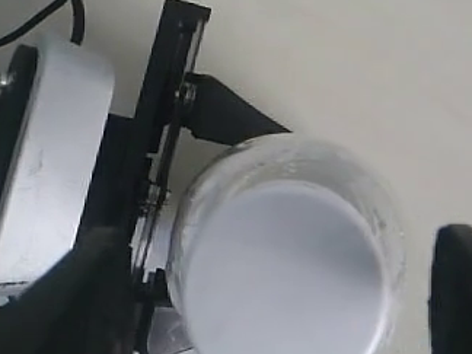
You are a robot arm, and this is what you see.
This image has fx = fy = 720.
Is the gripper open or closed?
The gripper is open, with its fingers spread wide apart.
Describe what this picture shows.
A clear round container with a white top or contents sits on a pale surface beside a black and white mechanical device, with dark blurry gripper fingers at the left and right edges.
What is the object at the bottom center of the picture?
It is a round, clear container that looks white inside or on top.
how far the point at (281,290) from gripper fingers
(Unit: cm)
0.5
